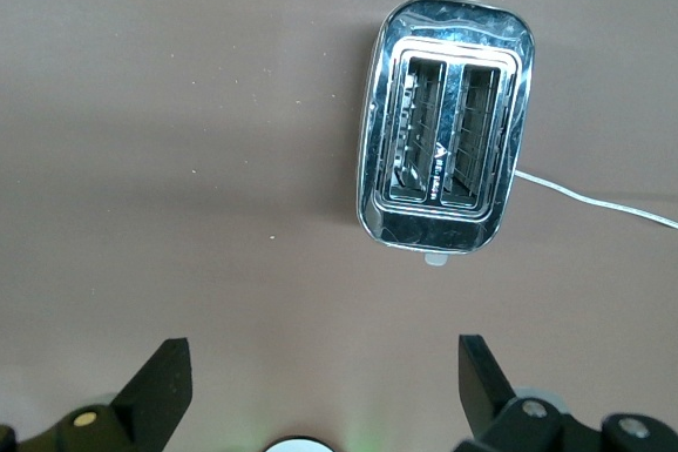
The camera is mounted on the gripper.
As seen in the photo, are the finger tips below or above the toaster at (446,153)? below
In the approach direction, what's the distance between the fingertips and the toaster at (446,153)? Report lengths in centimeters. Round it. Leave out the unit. 29
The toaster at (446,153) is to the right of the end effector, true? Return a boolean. true
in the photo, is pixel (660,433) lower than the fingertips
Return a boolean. true
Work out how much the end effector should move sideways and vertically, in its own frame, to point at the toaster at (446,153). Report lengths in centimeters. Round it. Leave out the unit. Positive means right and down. (10, -5)
